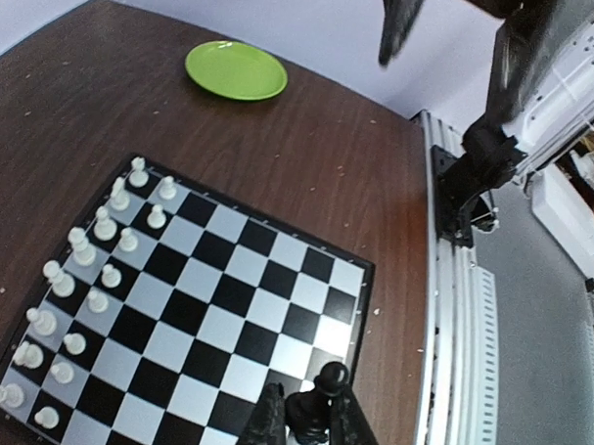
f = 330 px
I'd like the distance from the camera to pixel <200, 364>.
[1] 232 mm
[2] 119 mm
[1] 232 mm
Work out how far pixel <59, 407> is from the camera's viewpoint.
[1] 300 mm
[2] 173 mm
[2] 173 mm
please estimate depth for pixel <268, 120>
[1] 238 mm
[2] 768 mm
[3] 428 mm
[3] 428 mm
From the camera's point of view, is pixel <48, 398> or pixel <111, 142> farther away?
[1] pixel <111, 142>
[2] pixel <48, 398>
[1] pixel <111, 142>
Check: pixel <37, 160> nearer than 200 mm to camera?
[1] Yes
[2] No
[2] No
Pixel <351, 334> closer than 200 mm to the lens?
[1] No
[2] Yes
[1] No
